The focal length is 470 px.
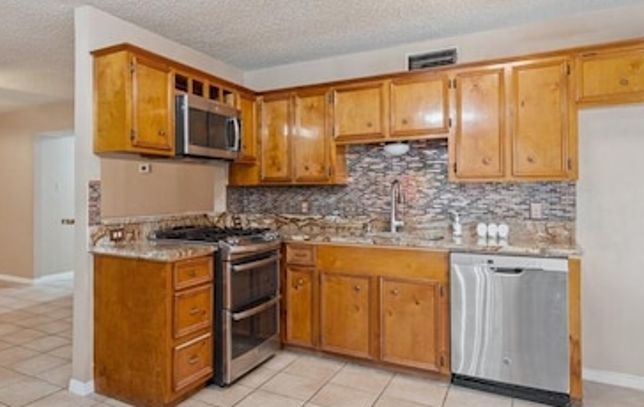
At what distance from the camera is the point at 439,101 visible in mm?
3643

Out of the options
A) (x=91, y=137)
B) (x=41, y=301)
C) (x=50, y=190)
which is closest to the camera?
(x=91, y=137)

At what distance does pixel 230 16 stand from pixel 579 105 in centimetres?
235

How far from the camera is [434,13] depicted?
3.45 metres

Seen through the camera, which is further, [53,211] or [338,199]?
[53,211]

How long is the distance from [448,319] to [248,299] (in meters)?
1.33

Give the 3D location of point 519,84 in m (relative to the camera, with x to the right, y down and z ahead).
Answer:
(1.26, -0.79, 3.47)

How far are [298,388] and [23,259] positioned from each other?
5.04 metres

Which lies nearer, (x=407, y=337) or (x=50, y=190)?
(x=407, y=337)

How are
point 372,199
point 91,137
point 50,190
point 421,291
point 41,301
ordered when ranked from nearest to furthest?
1. point 91,137
2. point 421,291
3. point 372,199
4. point 41,301
5. point 50,190

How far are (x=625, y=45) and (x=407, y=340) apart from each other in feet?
7.44

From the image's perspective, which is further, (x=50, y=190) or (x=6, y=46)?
(x=50, y=190)

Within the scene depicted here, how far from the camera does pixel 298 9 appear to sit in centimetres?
320

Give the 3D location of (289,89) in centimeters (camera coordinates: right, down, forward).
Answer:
(-32, -98, 408)

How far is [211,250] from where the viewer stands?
291 cm

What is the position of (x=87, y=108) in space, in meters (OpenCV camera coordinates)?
(-1.51, -0.61, 2.79)

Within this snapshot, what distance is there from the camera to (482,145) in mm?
3548

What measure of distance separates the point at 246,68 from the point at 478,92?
2141 mm

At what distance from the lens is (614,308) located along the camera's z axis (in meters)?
3.50

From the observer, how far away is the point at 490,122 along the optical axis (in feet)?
11.6

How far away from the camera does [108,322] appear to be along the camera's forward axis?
8.81ft

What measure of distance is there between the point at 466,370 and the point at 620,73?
2.08m

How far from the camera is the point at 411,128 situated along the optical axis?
370cm
